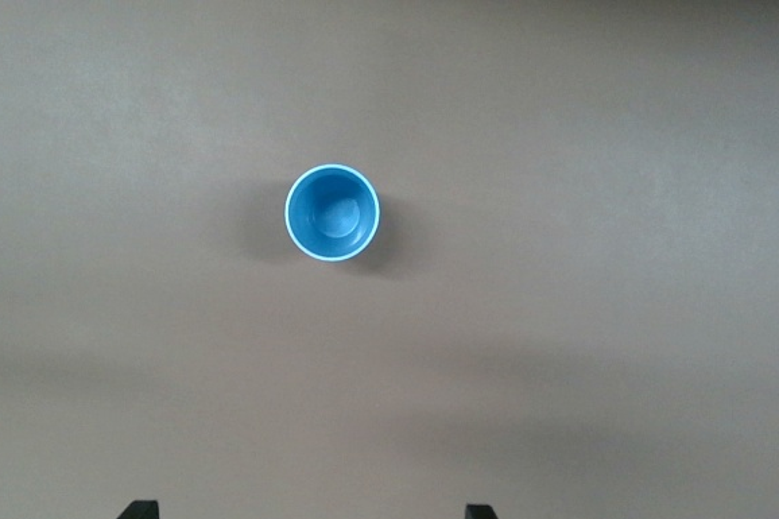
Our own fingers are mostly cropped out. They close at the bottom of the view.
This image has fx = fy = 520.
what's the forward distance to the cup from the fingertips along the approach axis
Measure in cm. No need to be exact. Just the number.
39
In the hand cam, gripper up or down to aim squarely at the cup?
up
